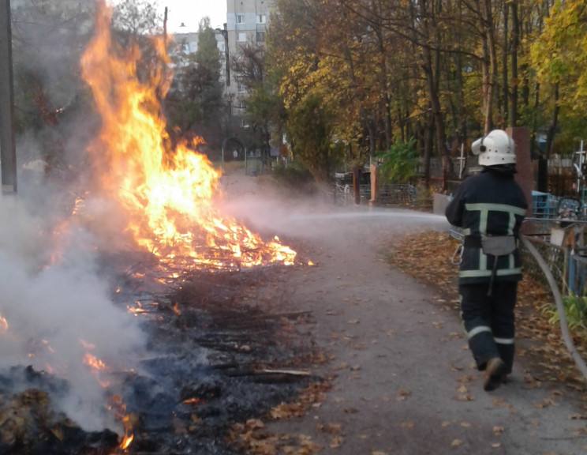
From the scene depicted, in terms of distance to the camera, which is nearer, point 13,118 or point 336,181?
point 13,118

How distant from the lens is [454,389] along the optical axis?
5.08 meters

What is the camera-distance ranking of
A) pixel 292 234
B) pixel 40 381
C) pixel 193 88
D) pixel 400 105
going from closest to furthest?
1. pixel 40 381
2. pixel 292 234
3. pixel 400 105
4. pixel 193 88

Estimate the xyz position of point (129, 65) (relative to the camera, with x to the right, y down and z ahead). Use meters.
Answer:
(-3.51, -3.46, 12.88)

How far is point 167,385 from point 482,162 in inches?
131

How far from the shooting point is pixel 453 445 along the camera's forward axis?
13.6ft

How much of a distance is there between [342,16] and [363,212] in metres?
6.72

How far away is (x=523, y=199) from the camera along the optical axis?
5281mm

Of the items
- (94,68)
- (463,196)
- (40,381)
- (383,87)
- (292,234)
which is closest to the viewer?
(40,381)

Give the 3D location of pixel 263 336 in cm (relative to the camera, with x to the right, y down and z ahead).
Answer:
(-33, 120, 663)

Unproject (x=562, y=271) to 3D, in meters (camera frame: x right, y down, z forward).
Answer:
(3.41, 0.55, 7.61)

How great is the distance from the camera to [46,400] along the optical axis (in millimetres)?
3953

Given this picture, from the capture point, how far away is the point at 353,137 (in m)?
32.1

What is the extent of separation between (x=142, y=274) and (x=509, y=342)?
6.26 m

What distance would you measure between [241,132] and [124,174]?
4742 cm

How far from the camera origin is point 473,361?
573cm

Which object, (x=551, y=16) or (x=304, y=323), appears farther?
(x=551, y=16)

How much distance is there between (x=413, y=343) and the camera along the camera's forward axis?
6.40 meters

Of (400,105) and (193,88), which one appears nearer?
(400,105)

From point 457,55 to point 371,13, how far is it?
33.9 feet

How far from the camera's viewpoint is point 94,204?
39.7ft

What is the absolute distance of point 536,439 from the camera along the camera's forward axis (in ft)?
13.8

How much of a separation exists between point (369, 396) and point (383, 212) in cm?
1551
